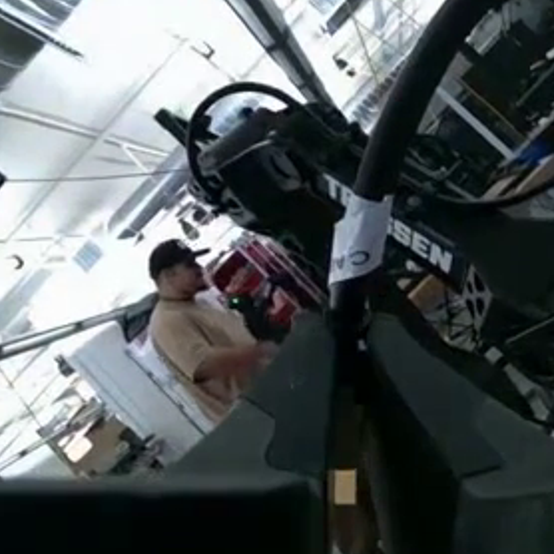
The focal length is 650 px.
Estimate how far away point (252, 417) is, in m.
0.069
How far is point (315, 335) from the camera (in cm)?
9.4
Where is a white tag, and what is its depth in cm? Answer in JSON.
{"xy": [363, 226], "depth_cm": 9.9}
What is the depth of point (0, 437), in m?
4.655
